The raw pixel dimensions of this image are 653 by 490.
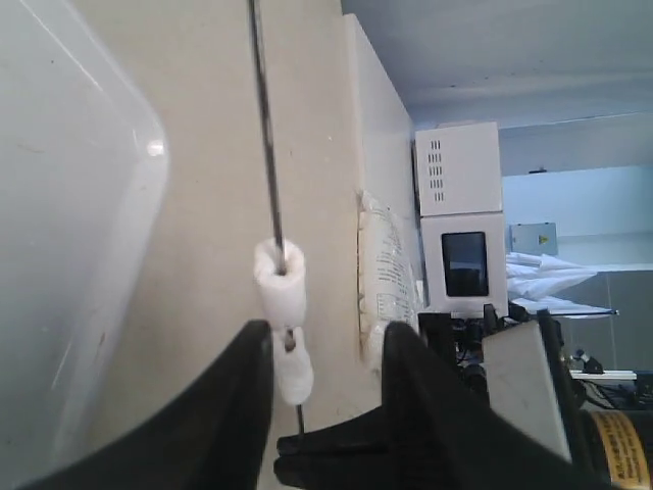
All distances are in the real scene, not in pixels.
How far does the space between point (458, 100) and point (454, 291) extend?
2.004 feet

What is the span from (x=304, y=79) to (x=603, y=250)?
4.59m

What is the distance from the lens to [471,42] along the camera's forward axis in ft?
4.08

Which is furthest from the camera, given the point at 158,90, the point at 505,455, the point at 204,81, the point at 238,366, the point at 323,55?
the point at 323,55

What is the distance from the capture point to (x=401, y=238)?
826 mm

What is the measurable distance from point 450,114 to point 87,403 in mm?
1692

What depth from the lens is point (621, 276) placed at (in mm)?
4307

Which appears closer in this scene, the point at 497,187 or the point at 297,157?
the point at 297,157

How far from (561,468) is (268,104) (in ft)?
1.45

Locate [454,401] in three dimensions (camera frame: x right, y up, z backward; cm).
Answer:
(2.1, -2.9, -8.2)

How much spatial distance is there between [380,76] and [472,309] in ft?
2.67

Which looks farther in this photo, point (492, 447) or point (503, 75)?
point (503, 75)

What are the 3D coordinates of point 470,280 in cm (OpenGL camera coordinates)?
(44.2, -17.7, -152.7)

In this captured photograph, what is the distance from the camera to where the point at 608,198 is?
4338mm

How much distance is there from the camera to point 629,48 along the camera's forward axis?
1375mm

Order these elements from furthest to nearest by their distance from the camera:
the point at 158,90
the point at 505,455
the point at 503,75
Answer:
the point at 503,75 > the point at 158,90 > the point at 505,455

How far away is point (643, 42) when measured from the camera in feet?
4.42

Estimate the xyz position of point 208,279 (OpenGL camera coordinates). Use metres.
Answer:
(-0.078, -0.038, -0.334)

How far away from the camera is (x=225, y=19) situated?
0.40 m

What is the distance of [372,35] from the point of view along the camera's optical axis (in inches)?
45.58

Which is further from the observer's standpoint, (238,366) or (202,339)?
(202,339)

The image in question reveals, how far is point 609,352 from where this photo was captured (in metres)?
4.33

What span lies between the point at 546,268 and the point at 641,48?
2446mm
